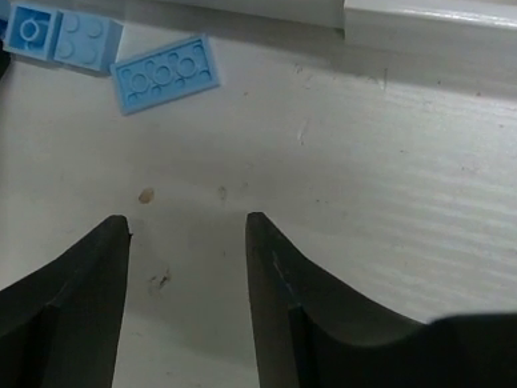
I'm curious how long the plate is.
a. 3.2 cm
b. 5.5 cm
a
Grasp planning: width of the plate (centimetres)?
1.6 cm.
